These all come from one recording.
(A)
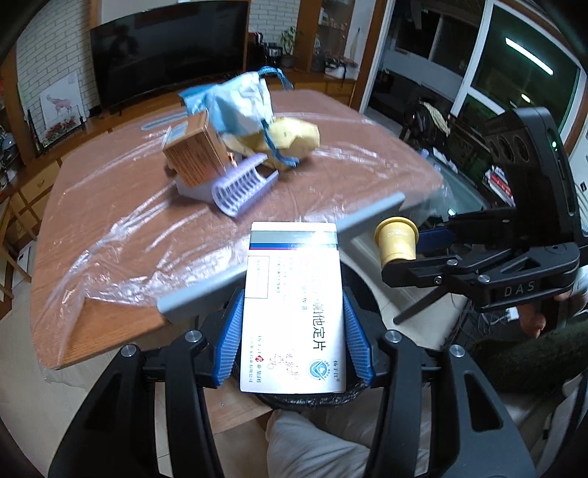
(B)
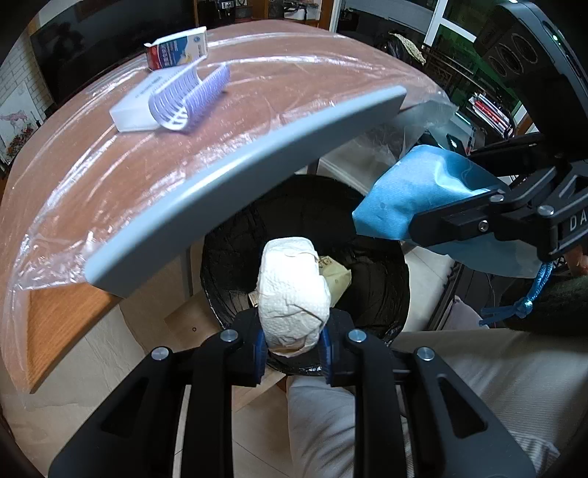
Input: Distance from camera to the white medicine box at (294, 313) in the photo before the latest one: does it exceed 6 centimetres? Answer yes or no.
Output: yes
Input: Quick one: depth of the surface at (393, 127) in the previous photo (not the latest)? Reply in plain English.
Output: 235.9 centimetres.
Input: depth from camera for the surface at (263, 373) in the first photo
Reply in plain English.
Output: It's roughly 9.6 centimetres from the lens.
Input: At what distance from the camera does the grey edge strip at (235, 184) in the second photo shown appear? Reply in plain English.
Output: About 11.0 centimetres.
